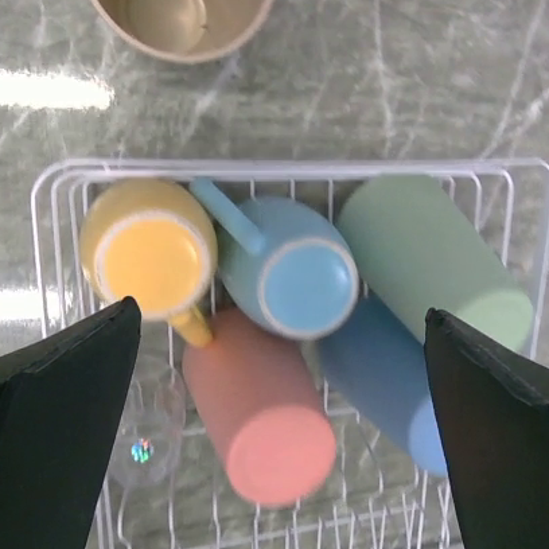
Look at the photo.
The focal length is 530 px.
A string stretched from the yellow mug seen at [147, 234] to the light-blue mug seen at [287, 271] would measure 7 centimeters.
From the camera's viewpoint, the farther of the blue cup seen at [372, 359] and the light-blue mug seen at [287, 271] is the blue cup.
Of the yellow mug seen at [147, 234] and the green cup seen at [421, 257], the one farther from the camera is the green cup.
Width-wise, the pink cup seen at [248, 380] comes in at 7 centimeters.
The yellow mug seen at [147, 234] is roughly 7 centimeters across.
